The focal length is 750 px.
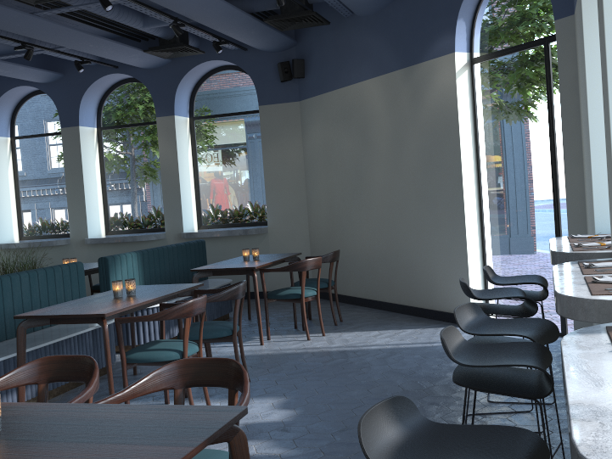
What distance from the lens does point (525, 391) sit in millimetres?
2651

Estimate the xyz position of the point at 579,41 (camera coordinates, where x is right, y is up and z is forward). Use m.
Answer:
(2.01, 1.38, 5.52)

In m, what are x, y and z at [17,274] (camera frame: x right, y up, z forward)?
(-2.30, -0.36, 6.02)

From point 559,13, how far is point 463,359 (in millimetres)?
4190

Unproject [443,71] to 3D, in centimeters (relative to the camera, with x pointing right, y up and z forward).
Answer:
(136, 157, 745)

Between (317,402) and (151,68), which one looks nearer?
(317,402)

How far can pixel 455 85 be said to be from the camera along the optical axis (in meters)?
7.30

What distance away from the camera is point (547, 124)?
657cm

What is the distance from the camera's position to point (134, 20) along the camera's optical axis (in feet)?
29.3

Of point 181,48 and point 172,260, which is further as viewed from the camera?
point 181,48

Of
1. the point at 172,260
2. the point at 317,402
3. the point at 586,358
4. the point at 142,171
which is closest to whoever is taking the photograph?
the point at 586,358

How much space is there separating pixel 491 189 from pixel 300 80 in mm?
3756

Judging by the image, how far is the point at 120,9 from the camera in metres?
8.59

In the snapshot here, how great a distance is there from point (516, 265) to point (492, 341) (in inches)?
152

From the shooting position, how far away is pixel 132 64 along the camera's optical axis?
34.1 ft

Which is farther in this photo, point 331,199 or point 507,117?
point 331,199

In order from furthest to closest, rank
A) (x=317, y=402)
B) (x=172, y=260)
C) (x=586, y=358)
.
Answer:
(x=172, y=260)
(x=317, y=402)
(x=586, y=358)

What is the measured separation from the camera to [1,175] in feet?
39.2

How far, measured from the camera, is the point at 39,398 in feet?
10.6

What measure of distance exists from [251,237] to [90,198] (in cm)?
274

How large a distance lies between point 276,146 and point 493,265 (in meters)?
4.04

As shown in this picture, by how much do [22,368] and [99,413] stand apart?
3.20 ft

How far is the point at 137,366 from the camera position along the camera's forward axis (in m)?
6.66
